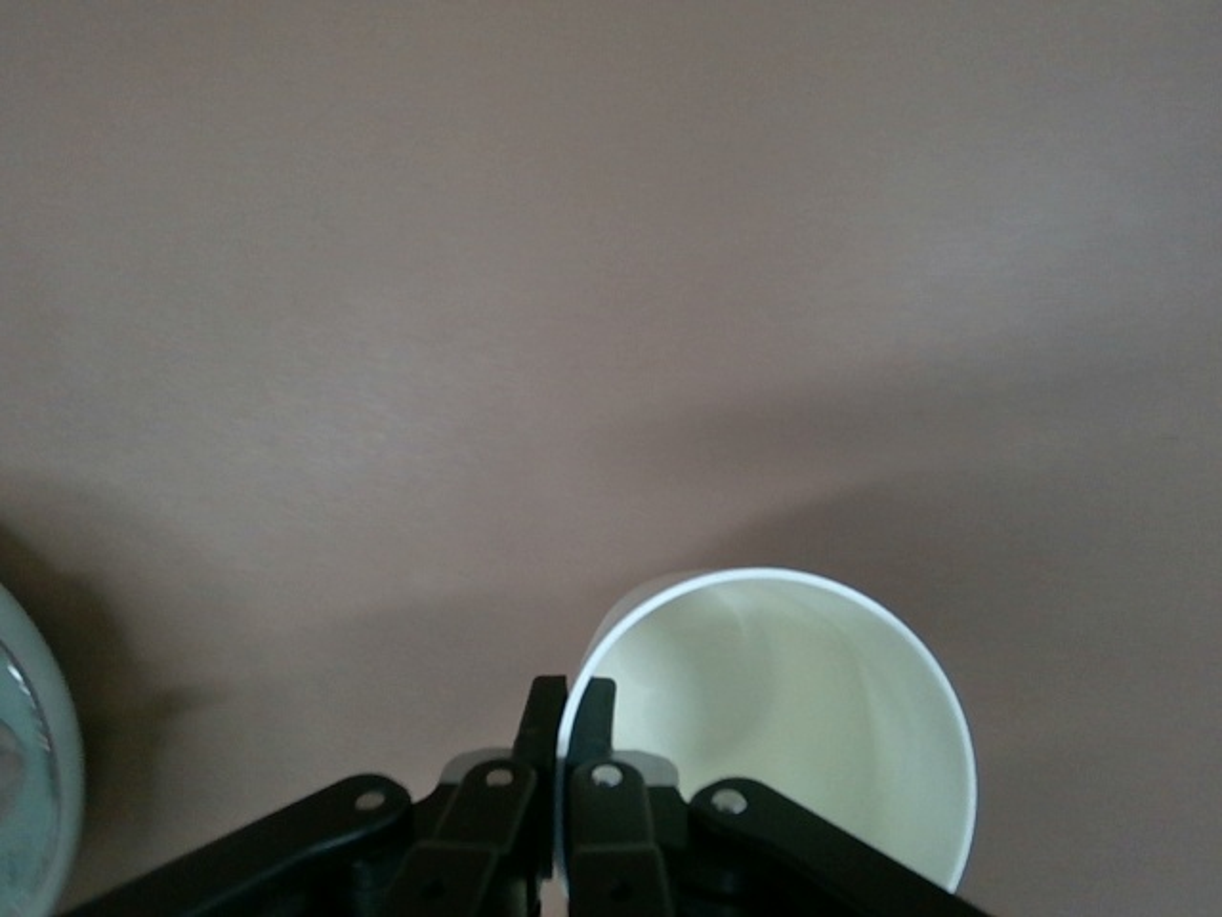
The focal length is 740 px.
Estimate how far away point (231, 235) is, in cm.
31.7
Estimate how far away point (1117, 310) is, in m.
0.33
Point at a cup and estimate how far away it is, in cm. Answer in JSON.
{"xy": [770, 677], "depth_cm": 20.6}
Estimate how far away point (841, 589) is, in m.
0.14
